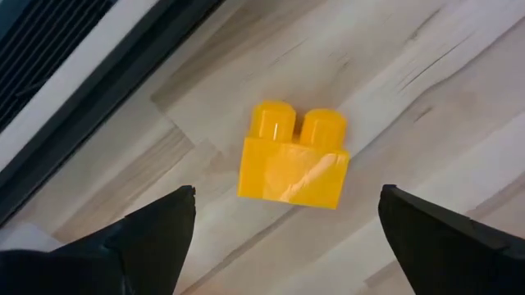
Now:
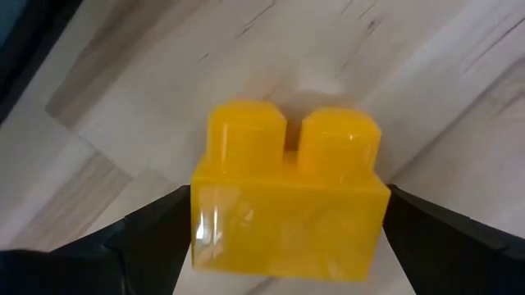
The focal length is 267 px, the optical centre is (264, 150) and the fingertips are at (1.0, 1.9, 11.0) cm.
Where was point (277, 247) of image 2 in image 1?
[287, 184]
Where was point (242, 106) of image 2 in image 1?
[273, 103]
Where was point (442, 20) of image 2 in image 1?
[383, 65]
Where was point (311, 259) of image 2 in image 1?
[305, 192]
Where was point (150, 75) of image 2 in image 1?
[217, 83]
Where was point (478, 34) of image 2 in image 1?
[402, 75]
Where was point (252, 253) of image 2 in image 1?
[272, 187]
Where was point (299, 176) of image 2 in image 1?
[301, 143]
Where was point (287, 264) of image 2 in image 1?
[292, 195]
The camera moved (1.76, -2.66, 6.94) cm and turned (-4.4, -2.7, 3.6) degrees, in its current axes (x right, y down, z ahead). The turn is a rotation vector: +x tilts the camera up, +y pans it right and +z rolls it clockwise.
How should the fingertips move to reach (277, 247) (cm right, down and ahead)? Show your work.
Same point in image 1: (287, 184)
Lens distortion: small
Without the rotation = (287, 184) rotated by (4.4, 2.7, -3.6) degrees = (301, 162)
Disparity in y = 162 − 247 = -85 px
Pixels from centre = 162 − 150 = 12 px
Depth = (focal length × move down − pixels from centre × move ahead) / disparity = (267 × (-2.66) − 12 × 6.94) / (-85) = (-710.22 − 83.28) / (-85) = -793.5 / (-85) = 9.3 cm
Right of the camera = (x − centre x) × depth / focal length = (277 − 264) × 9.3 / 267 = 0.5 cm
Down from the camera = (y − centre y) × depth / focal length = (247 − 150) × 9.3 / 267 = 3.4 cm
Offset = (right, down, depth) − fingertips = (0.5, 3.4, 9.3) − (1.0, 1.9, 11.0) = (-0.5, 1.5, -1.7) cm
Would closing now pinch that exact spot? yes
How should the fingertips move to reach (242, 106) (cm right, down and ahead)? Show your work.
Same point in image 1: (273, 103)
Lens distortion: small
Without the rotation = (273, 103) rotated by (4.4, 2.7, -3.6) degrees = (282, 81)
Disparity in x = 282 − 242 = 40 px
Pixels from centre = 282 − 264 = 18 px
Depth = (focal length × move right − pixels from centre × move ahead) / disparity = (267 × 1.76 − 18 × 6.94) / 40 = (469.92 − 124.92) / 40 = 345 / 40 = 8.6 cm
Right of the camera = (x − centre x) × depth / focal length = (242 − 264) × 8.6 / 267 = -0.7 cm
Down from the camera = (y − centre y) × depth / focal length = (106 − 150) × 8.6 / 267 = -1.4 cm
Offset = (right, down, depth) − fingertips = (-0.7, -1.4, 8.6) − (1.0, 1.9, 11.0) = (-1.7, -3.3, -2.4) cm
Would closing now pinch that exact spot? no
